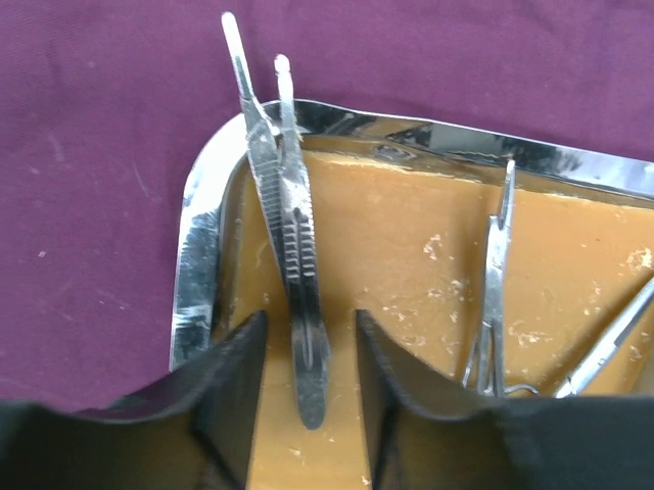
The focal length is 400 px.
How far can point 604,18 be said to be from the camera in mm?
147

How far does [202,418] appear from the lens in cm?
6.8

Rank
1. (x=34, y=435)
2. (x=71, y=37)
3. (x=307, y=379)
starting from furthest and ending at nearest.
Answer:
(x=307, y=379), (x=71, y=37), (x=34, y=435)

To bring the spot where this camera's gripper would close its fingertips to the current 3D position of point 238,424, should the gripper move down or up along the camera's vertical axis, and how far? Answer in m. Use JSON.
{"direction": "down", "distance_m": 0.018}

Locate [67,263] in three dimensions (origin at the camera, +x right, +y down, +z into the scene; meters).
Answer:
(-0.093, 0.005, 0.139)

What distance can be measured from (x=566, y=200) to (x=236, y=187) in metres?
0.131

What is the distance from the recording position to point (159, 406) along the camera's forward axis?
0.067 m

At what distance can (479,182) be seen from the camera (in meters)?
0.153

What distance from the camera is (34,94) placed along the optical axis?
4.88 inches

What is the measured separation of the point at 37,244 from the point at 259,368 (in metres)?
0.089

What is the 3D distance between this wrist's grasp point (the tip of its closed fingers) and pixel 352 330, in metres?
0.021

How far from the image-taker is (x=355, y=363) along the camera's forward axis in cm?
16.4

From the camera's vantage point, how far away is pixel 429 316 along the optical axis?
16.4cm

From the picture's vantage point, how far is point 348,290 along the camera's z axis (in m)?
0.156

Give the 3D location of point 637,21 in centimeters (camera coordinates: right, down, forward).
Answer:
(11.5, -8.6, 14.9)

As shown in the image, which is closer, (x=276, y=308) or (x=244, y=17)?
(x=244, y=17)

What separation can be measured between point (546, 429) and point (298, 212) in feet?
0.341

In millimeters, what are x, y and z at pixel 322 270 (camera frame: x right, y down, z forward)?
(-4, 8, 152)

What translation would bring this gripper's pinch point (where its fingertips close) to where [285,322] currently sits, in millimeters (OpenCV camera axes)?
(-10, 4, 6)

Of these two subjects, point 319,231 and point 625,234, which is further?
point 625,234

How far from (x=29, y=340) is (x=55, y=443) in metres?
0.137

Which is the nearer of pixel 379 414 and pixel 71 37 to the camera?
pixel 379 414

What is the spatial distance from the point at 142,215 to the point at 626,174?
181 mm

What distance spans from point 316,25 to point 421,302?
0.359ft

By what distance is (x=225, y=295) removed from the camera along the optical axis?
0.145m

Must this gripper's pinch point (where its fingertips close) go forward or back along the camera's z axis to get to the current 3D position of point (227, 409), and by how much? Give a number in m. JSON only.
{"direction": "back", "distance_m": 0.063}

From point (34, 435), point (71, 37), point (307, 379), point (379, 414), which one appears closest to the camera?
point (34, 435)
